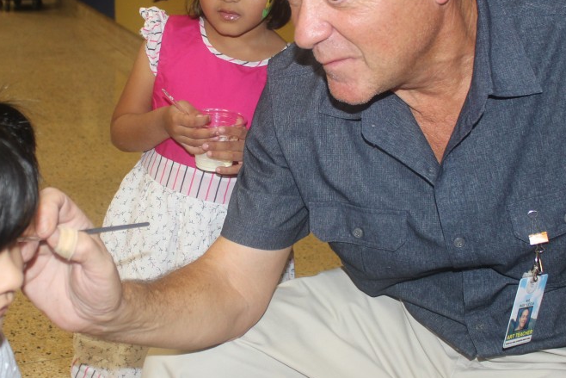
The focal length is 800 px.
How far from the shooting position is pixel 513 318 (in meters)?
1.44

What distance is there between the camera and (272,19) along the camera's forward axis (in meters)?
2.06

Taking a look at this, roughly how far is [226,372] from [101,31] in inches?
221

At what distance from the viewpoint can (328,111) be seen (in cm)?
152

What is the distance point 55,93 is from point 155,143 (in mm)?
3189

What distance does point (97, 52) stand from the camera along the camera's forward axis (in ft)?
20.1

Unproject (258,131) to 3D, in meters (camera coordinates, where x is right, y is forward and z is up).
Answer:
(-0.05, 1.59, 0.12)

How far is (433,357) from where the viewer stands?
5.10ft

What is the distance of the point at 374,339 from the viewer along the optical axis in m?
1.60

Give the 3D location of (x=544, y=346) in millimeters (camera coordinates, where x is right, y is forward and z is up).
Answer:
(468, 1503, -282)

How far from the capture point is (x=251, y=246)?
1553 millimetres

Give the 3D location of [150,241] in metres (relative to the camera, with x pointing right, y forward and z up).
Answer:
(-0.33, 1.97, -0.13)

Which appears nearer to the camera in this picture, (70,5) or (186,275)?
(186,275)

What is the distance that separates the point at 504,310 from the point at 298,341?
15.1 inches

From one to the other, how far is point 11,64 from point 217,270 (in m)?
4.53

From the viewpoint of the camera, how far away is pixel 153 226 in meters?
1.96

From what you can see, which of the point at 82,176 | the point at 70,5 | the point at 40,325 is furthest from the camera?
the point at 70,5

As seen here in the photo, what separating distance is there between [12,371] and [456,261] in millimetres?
780

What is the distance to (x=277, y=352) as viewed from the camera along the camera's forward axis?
60.1 inches

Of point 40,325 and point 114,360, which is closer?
point 114,360

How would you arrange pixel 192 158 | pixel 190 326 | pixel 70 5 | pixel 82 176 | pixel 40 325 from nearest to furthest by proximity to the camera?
pixel 190 326 < pixel 192 158 < pixel 40 325 < pixel 82 176 < pixel 70 5

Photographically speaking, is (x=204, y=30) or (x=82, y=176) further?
(x=82, y=176)

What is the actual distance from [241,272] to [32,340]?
117 centimetres
